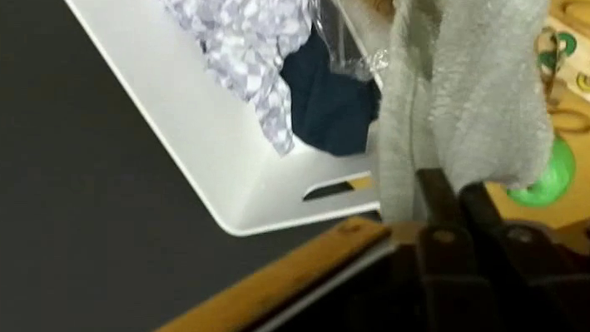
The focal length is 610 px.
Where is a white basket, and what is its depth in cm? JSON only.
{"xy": [252, 183], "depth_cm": 76.5}
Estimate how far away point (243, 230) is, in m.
0.701
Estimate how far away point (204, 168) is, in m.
0.714
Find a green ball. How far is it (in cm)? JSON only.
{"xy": [544, 198], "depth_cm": 64.5}
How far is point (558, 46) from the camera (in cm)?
61.3
